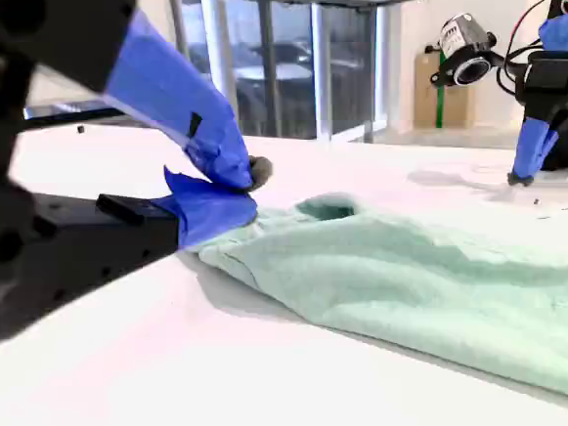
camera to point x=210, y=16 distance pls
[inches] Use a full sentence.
Relative to the camera, point x=210, y=16 sits at a depth of 79.3 in.

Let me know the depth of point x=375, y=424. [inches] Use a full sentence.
Point x=375, y=424 sits 5.4 in from the camera.

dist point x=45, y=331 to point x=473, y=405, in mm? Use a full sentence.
distance from point x=45, y=331 to point x=473, y=405 is roughly 178 mm

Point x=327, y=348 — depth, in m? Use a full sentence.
The camera is separated from point x=327, y=348 by 0.173 m.

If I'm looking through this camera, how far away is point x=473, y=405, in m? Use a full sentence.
Point x=473, y=405 is at a depth of 0.141 m.

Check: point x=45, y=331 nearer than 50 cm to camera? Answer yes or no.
yes

